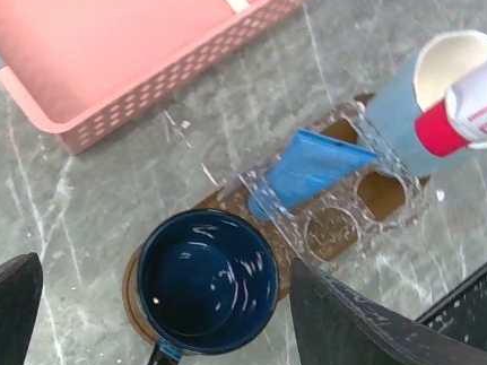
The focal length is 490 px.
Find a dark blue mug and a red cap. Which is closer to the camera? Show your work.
Dark blue mug: pixel (207, 259), depth ≈ 36.7 cm
Red cap: pixel (440, 137), depth ≈ 24.7 cm
Compare the depths: 24.7 < 36.7
Answer: red cap
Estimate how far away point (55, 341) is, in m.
0.387
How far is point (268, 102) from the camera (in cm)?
45.0
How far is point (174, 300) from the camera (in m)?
0.368
